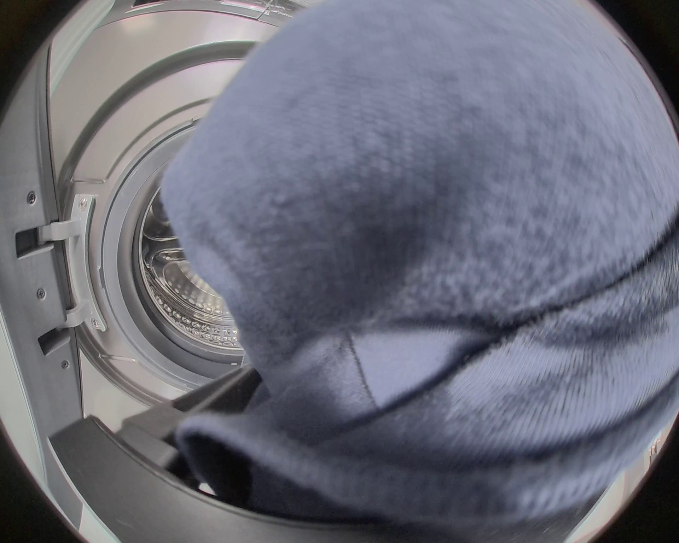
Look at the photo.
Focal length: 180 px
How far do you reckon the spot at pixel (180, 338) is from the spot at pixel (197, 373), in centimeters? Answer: A straight line from the spot at pixel (180, 338) to the spot at pixel (197, 373) would be 6.0 centimeters long.
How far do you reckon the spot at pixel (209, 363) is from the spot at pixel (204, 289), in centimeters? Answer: A straight line from the spot at pixel (209, 363) to the spot at pixel (204, 289) would be 24.2 centimeters long.
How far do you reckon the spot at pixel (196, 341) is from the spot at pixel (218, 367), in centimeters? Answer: A straight line from the spot at pixel (196, 341) to the spot at pixel (218, 367) would be 5.1 centimeters long.
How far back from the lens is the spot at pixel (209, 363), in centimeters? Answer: In this image, the depth of the spot at pixel (209, 363) is roughly 20.5 centimeters.
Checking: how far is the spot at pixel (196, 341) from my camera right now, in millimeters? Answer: From the viewpoint of this photo, the spot at pixel (196, 341) is 213 millimeters away.
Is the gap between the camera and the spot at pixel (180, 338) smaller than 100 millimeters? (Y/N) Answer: N
